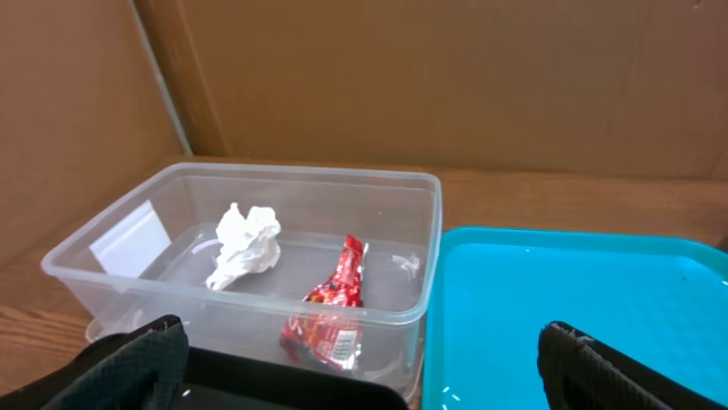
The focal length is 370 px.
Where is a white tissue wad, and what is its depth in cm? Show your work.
Pixel: (246, 234)
Endpoints: (222, 244), (279, 256)
Apparent span = √((279 − 222)² + (256 − 244)²) = 58 px
Actual span ≈ 6.0 cm
Depth = focal length × actual span / apparent span = 370 × 6.0 / 58 = 38.3 cm
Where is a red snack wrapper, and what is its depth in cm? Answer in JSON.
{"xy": [322, 336], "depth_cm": 26.9}
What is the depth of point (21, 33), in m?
0.482
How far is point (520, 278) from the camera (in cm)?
37.8
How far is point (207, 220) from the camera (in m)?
0.462
